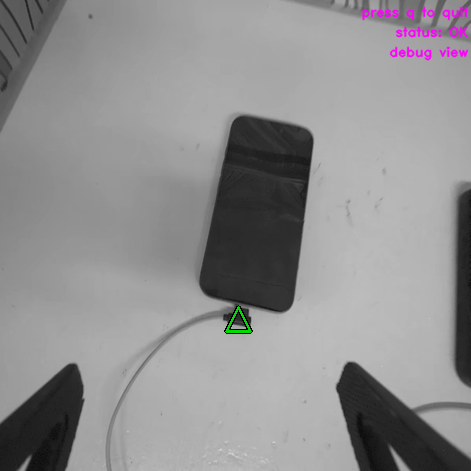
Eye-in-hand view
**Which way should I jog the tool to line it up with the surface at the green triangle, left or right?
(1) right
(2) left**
(1) right

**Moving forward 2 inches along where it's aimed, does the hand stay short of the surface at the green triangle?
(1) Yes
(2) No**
(1) Yes

